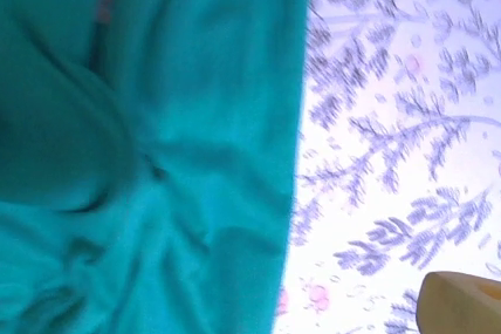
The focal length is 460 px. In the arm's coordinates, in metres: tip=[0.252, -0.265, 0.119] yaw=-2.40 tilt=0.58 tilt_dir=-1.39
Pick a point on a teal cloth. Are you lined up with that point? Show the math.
Teal cloth: at (97, 176)
Going straight down, the gripper lands at: (114, 223)
Offset right in the image: about -0.007 m
Offset up in the image: about 0.020 m
Image right, in the arm's axes = (cos(yaw), sin(yaw)) = (cos(-2.40), sin(-2.40)) = (-0.737, -0.675)
Image up, in the arm's axes = (-sin(yaw), cos(yaw)) = (0.675, -0.737)
Move = offset right * image right + offset up * image up = -0.007 * (-0.737, -0.675) + 0.020 * (0.675, -0.737) = (0.019, -0.010) m
New position = tip + move = (0.252, -0.265) + (0.019, -0.010) = (0.271, -0.275) m
Distance to move = sqrt(0.019^2 + (-0.010)^2) = 0.021 m
Lined up (within 0.02 m)? 0.021 >= 0.02, so no
